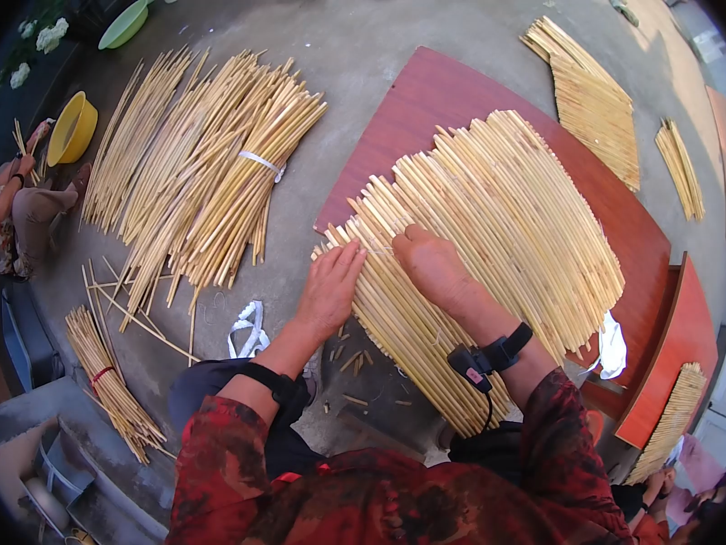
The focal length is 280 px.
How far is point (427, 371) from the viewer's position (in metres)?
0.441

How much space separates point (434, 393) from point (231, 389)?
0.334m

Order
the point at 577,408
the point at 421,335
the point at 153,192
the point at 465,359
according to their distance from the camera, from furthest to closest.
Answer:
1. the point at 153,192
2. the point at 421,335
3. the point at 465,359
4. the point at 577,408

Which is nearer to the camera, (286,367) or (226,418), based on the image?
(226,418)

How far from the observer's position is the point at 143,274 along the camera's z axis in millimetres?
644

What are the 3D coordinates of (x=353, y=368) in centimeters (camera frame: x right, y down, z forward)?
(-2.4, 23.7, 66.5)

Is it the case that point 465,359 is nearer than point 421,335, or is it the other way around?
point 465,359

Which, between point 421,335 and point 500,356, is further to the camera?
point 421,335

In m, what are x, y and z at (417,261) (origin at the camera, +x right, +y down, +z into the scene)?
(0.065, -0.013, 0.329)

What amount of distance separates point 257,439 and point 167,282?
0.654 m

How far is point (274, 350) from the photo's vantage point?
0.330 metres

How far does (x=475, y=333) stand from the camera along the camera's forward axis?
0.306m

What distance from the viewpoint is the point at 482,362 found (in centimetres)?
31.4

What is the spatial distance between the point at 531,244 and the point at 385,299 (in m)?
0.279

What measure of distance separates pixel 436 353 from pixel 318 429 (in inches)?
17.96

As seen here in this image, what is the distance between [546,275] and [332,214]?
0.394 m

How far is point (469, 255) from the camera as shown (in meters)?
0.436

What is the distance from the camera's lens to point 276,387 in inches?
11.58

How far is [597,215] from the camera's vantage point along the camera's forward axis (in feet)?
1.388

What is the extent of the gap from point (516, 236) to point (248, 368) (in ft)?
1.498

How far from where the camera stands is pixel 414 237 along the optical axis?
0.355 metres

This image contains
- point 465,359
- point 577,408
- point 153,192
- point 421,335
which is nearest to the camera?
point 577,408

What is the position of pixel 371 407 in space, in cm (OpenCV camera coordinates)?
(2.3, 34.9, 66.6)
